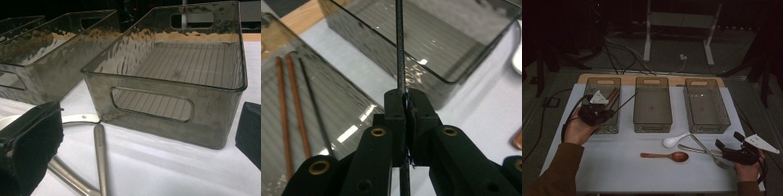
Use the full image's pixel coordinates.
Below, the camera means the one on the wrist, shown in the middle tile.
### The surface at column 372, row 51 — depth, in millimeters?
264

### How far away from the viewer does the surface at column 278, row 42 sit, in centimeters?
27.4

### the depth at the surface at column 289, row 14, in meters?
0.373

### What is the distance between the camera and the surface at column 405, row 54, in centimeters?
20.0

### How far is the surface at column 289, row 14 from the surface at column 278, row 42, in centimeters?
14.2

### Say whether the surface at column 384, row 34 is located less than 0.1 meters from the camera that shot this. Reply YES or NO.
NO

